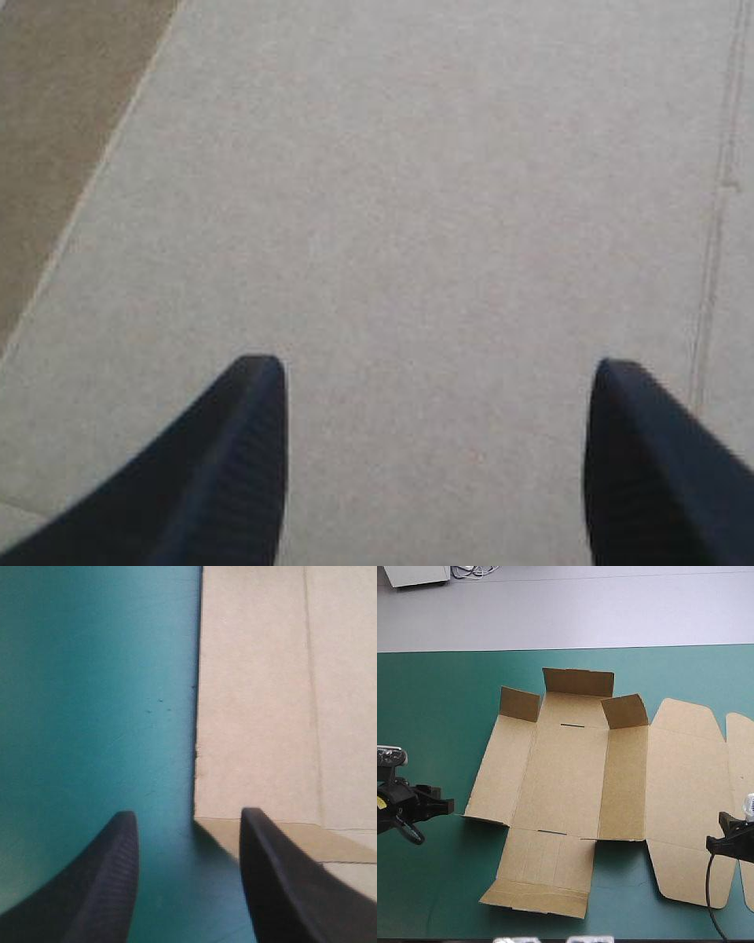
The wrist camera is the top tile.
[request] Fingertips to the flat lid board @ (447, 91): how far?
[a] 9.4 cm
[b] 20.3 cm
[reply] b
